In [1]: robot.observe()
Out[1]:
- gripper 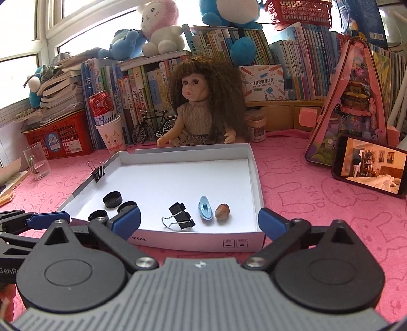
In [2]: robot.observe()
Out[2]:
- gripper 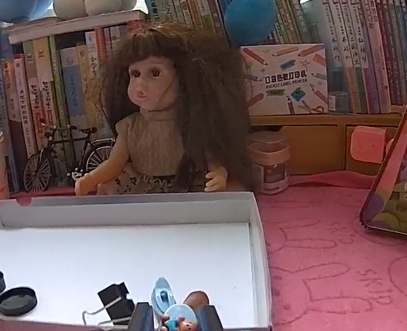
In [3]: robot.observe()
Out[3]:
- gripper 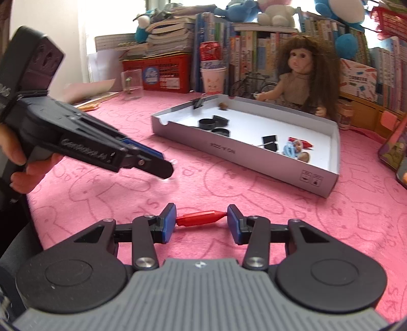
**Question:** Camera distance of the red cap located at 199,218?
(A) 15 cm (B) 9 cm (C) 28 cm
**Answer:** (A)

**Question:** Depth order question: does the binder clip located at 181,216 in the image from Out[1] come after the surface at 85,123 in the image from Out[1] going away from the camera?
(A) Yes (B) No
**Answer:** (B)

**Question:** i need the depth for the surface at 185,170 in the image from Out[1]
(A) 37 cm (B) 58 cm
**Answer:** (A)

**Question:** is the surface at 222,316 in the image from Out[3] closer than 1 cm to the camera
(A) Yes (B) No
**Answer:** (B)

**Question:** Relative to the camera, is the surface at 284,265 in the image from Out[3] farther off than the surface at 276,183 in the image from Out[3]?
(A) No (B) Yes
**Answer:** (A)

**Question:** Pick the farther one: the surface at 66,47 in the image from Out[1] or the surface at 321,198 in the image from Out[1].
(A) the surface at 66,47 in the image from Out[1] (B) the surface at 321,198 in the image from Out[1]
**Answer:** (A)

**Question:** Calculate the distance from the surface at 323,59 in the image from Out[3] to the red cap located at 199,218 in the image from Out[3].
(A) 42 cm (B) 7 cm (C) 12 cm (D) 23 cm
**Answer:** (A)

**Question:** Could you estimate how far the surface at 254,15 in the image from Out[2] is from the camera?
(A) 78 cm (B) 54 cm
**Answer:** (B)

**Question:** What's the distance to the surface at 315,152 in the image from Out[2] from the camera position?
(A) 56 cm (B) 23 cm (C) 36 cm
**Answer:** (A)

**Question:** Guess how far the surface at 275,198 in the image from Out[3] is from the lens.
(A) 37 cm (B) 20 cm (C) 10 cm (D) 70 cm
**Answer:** (B)

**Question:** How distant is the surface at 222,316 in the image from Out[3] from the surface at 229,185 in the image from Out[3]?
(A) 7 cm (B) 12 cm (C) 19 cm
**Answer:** (C)

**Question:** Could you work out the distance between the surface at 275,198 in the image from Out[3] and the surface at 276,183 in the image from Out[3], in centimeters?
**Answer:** 3 cm

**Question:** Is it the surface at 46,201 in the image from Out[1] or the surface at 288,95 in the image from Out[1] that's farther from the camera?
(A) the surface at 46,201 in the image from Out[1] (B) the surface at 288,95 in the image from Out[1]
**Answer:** (B)

